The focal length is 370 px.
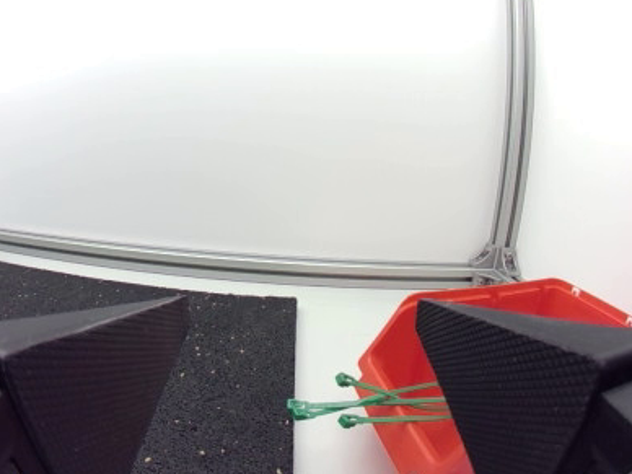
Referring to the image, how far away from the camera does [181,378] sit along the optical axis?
32.9 cm

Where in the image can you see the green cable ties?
(375,399)

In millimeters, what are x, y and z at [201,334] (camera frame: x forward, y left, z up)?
(414, 135, -117)

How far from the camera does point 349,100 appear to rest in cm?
58.2

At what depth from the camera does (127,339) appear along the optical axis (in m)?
0.070

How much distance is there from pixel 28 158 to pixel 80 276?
0.313 meters

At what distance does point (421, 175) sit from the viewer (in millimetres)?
621

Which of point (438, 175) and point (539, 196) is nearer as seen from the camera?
point (539, 196)

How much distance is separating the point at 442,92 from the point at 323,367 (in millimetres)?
484

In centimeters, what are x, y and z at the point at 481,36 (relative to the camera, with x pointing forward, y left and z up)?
(55.1, -30.3, 35.7)

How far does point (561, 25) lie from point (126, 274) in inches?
33.21

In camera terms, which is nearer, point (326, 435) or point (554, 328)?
point (554, 328)

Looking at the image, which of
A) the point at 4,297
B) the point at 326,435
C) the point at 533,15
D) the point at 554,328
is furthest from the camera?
the point at 533,15

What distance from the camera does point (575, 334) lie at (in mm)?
52

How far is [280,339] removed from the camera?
0.424 meters

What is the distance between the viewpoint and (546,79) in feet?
1.625

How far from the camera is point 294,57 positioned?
559mm

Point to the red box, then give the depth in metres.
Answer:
(391, 355), 0.303 metres

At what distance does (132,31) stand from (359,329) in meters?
0.623
